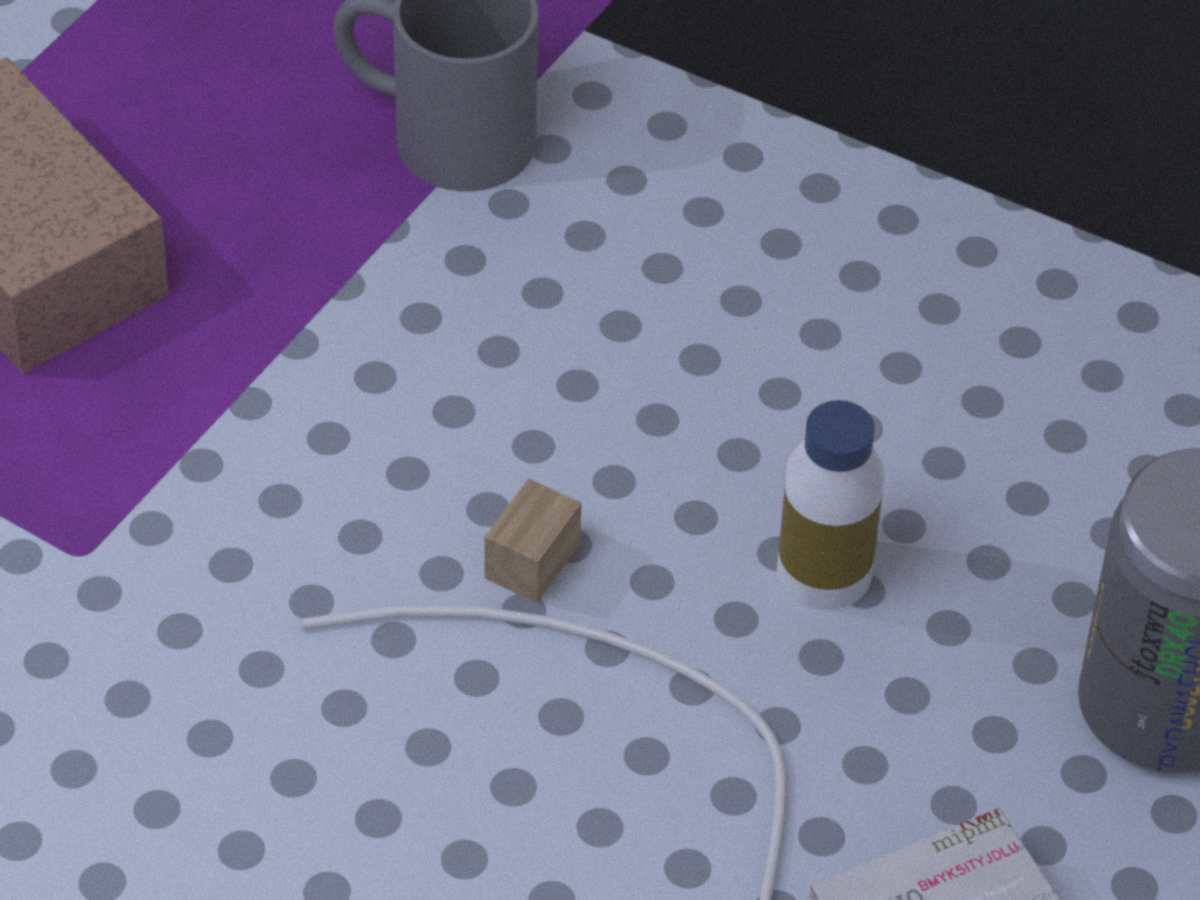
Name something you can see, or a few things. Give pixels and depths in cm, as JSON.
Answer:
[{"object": "box", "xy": [65, 232], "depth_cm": 180.1}]

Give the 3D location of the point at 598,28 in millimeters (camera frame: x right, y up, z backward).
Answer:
(-1, 271, -2465)

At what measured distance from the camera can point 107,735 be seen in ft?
5.543

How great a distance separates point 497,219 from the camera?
188.9cm

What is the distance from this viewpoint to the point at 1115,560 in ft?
5.289

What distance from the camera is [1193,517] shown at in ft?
5.256

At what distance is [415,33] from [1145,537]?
497 millimetres

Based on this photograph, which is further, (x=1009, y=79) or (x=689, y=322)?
(x=1009, y=79)

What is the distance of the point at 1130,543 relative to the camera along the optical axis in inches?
62.96

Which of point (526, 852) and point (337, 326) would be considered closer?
point (526, 852)

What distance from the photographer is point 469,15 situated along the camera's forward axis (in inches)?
74.78

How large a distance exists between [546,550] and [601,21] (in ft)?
2.639

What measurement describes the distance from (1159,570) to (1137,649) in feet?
0.172

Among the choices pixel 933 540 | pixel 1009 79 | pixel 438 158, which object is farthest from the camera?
pixel 1009 79

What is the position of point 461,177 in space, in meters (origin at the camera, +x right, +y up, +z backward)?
(-0.068, 0.134, -1.893)

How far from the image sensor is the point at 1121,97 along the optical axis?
2276mm

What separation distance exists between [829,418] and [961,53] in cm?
68.8

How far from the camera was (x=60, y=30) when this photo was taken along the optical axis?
6.449 ft
